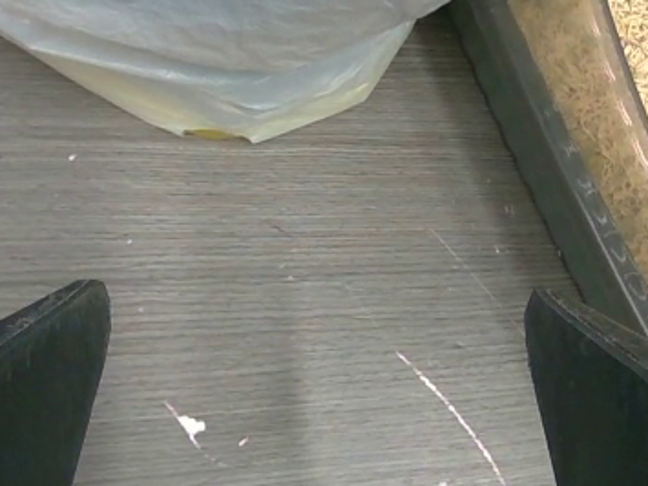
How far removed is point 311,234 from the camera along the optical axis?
32.3cm

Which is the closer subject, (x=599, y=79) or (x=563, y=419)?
(x=563, y=419)

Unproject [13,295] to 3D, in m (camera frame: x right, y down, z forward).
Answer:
(-0.125, 0.021, 0.286)

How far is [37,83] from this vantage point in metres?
0.310

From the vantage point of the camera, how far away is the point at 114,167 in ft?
1.013

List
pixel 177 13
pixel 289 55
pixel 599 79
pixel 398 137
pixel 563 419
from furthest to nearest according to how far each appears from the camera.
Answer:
pixel 398 137
pixel 599 79
pixel 289 55
pixel 177 13
pixel 563 419

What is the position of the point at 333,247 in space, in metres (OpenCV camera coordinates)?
(0.004, 0.002, 0.324)

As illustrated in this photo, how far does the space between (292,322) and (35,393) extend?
0.666 ft

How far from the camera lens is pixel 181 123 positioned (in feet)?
1.001

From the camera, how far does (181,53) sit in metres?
0.229

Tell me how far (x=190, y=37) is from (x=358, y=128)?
13.7cm

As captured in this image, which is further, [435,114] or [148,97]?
[435,114]

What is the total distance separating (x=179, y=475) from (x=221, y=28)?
17.6 centimetres

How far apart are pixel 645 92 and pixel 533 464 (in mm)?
196

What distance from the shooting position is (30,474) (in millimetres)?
110

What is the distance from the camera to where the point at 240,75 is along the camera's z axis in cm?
25.4

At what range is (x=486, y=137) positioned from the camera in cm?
35.8

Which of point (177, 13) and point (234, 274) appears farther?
point (234, 274)

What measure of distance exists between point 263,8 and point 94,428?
0.178 meters

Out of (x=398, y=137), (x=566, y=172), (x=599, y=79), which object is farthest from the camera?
(x=398, y=137)

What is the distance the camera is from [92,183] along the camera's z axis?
0.305 m

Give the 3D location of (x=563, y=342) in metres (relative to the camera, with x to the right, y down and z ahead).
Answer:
(0.042, 0.018, 0.126)

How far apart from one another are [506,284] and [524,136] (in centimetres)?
7.1
